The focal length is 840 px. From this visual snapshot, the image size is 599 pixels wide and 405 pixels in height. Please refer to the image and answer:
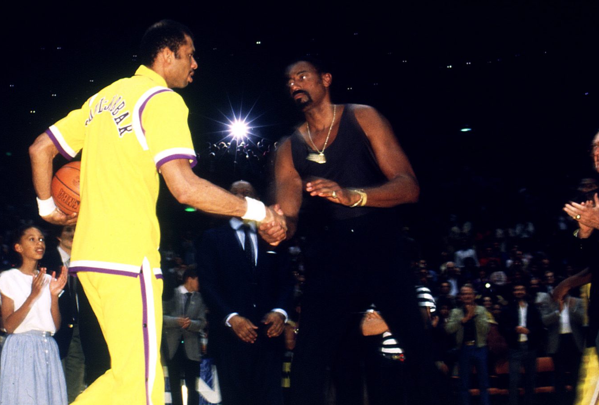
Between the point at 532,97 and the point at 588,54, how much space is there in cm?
254

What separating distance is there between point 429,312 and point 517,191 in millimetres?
14828

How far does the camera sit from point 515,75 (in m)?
16.5

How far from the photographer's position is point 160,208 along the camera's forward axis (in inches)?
837

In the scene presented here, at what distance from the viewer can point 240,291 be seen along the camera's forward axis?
5037 millimetres

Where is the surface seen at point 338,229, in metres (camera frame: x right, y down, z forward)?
(0.16, 0.11, 3.55)

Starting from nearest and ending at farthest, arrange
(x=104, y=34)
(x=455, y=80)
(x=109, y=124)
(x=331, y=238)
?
(x=109, y=124)
(x=331, y=238)
(x=104, y=34)
(x=455, y=80)

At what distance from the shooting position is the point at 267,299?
5.11 m

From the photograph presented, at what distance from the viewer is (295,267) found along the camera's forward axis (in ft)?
51.1

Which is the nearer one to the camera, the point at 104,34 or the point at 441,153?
the point at 104,34

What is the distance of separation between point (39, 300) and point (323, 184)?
2.01 m

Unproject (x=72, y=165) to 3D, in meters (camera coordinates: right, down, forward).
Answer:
(-1.03, -0.17, 3.75)

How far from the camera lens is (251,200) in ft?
9.87

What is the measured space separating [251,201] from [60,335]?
2588 millimetres

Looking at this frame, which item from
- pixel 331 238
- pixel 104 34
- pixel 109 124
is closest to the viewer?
pixel 109 124

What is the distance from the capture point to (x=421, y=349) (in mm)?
3475

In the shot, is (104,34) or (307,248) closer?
(307,248)

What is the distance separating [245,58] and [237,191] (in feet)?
38.6

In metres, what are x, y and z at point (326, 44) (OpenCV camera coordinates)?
(0.46, -2.76, 14.96)

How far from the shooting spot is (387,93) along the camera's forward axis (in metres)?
17.5

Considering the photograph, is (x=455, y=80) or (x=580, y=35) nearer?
(x=580, y=35)

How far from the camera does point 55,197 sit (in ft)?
11.8

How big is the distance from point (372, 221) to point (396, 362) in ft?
5.13
